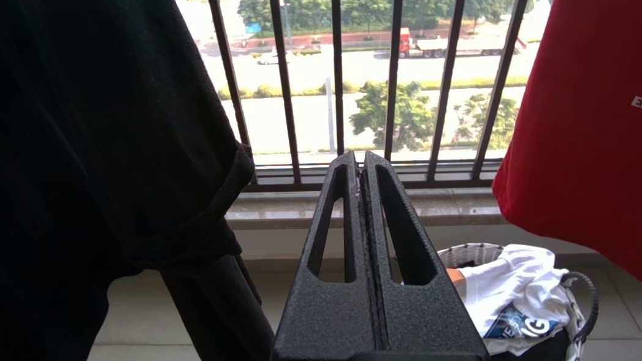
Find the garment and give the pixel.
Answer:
(604, 140)

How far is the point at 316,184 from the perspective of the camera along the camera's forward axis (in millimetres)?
1636

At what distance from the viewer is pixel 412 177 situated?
1.551 metres

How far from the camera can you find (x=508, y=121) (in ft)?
4.725

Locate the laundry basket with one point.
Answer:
(470, 254)

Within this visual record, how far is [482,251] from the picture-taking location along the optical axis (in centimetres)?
88.2
